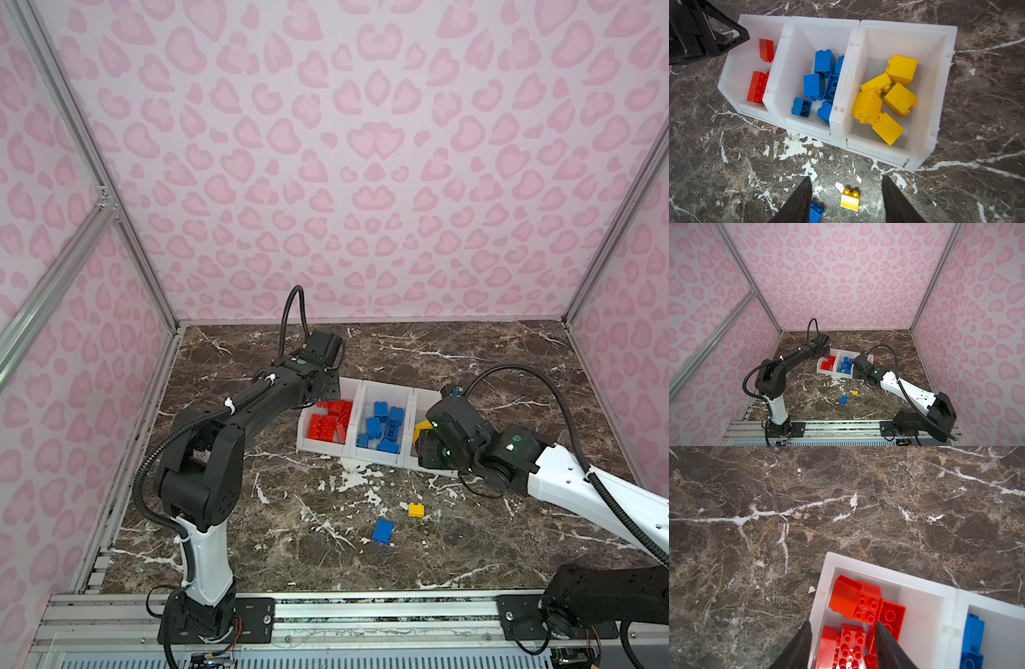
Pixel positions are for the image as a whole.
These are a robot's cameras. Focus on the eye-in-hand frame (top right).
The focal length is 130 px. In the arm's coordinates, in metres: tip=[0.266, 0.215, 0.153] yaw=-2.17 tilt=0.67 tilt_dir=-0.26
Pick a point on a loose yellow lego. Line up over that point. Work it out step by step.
Loose yellow lego: at (850, 199)
Spot straight below the gripper: (862, 156)
Error right in the image ≈ -0.026 m
Error up in the image ≈ -0.071 m
Image right, in the arm's axes = (cos(yaw), sin(yaw)) = (cos(-2.17), sin(-2.17)) = (-0.564, -0.826)
Image up, in the arm's axes = (-sin(yaw), cos(yaw)) = (0.826, -0.564)
Move = error right × image right + error up × image up = -0.026 × (-0.564, -0.826) + (-0.071) × (0.826, -0.564) = (-0.044, 0.062) m
Target = tip + move = (0.266, 0.215) + (-0.044, 0.062) = (0.222, 0.277) m
Distance to move = √((-0.044)² + 0.062²) = 0.076 m
Lined up before moving (within 0.02 m)? 0.076 ≥ 0.02, so no
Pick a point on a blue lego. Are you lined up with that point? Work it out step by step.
Blue lego: at (816, 211)
Spot straight below the gripper: (862, 156)
Error right in the image ≈ -0.089 m
Error up in the image ≈ -0.097 m
Image right, in the arm's axes = (cos(yaw), sin(yaw)) = (cos(-2.17), sin(-2.17)) = (-0.564, -0.826)
Image up, in the arm's axes = (-sin(yaw), cos(yaw)) = (0.826, -0.564)
Move = error right × image right + error up × image up = -0.089 × (-0.564, -0.826) + (-0.097) × (0.826, -0.564) = (-0.030, 0.128) m
Target = tip + move = (0.266, 0.215) + (-0.030, 0.128) = (0.236, 0.343) m
Distance to move = √((-0.030)² + 0.128²) = 0.131 m
Lined up (within 0.02 m)? 0.131 ≥ 0.02, so no
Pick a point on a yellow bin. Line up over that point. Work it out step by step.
Yellow bin: at (907, 24)
Spot straight below the gripper: (862, 156)
Error right in the image ≈ 0.069 m
Error up in the image ≈ 0.165 m
Image right, in the arm's axes = (cos(yaw), sin(yaw)) = (cos(-2.17), sin(-2.17)) = (-0.564, -0.826)
Image up, in the arm's axes = (-sin(yaw), cos(yaw)) = (0.826, -0.564)
Move = error right × image right + error up × image up = 0.069 × (-0.564, -0.826) + 0.165 × (0.826, -0.564) = (0.097, -0.150) m
Target = tip + move = (0.266, 0.215) + (0.097, -0.150) = (0.363, 0.065) m
Distance to move = √(0.097² + (-0.150)²) = 0.179 m
Lined up before moving (within 0.02 m)? 0.179 ≥ 0.02, so no
